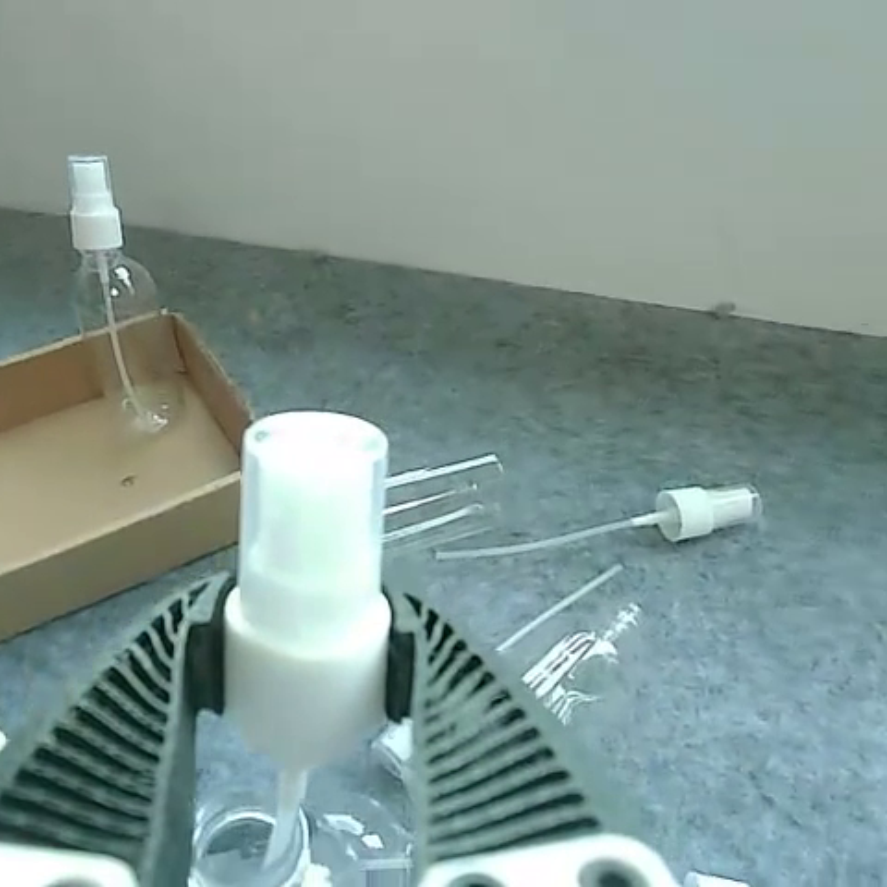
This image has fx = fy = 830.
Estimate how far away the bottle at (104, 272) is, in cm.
42.6
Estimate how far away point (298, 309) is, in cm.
53.4
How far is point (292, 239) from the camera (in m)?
0.593
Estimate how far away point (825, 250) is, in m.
0.458
